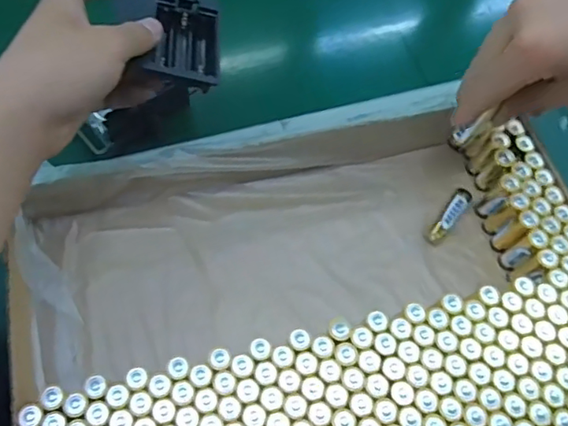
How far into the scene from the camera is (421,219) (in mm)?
427

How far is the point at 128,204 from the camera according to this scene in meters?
0.41

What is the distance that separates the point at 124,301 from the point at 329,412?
15.8 centimetres

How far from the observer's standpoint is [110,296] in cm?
38.6

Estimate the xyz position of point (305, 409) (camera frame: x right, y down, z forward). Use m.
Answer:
(0.011, 0.112, 0.328)

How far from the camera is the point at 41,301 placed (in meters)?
0.37

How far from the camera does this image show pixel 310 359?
0.34 metres

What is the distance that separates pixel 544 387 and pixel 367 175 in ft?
0.60

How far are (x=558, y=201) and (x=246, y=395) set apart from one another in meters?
0.25

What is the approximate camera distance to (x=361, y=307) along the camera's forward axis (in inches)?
15.86

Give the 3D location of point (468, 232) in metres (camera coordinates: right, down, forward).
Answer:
(0.138, 0.014, 0.434)

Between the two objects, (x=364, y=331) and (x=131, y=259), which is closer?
(x=364, y=331)

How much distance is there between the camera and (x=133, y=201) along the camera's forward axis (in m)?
0.41

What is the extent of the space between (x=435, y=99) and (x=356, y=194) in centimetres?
11.3

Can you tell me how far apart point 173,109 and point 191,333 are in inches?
7.35

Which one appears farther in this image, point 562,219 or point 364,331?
point 562,219

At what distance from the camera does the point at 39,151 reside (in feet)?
0.96

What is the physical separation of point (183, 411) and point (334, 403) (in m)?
0.09

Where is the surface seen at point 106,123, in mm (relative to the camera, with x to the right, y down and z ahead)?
(-140, -71, 422)

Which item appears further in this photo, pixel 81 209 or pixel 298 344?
pixel 81 209

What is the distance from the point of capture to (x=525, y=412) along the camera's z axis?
340mm
